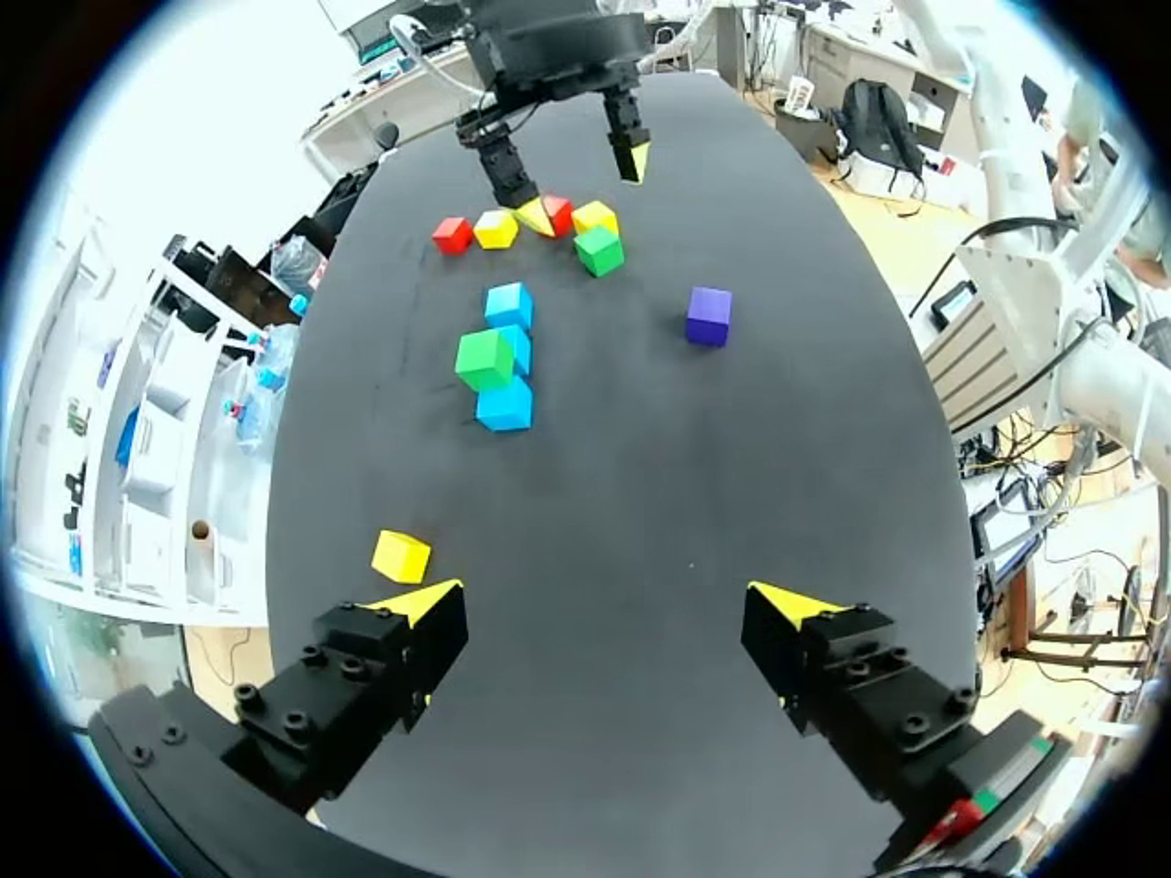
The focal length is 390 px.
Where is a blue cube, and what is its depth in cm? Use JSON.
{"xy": [509, 302], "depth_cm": 28.5}
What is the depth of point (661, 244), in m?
0.315
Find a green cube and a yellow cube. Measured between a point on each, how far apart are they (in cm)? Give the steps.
Green cube: pixel (485, 352), depth ≈ 23.9 cm
Yellow cube: pixel (399, 556), depth ≈ 24.0 cm
Offset in the image plane ≈ 15.6 cm
Depth offset = 24.0 − 23.9 = 0.1 cm
Straight-line distance = √(offset in the image plane² + depth offset²) = √(15.6² + 0.1²) = 15.6 cm
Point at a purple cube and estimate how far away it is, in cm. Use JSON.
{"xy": [709, 315], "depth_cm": 25.1}
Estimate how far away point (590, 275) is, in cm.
31.7
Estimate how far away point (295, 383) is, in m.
0.365
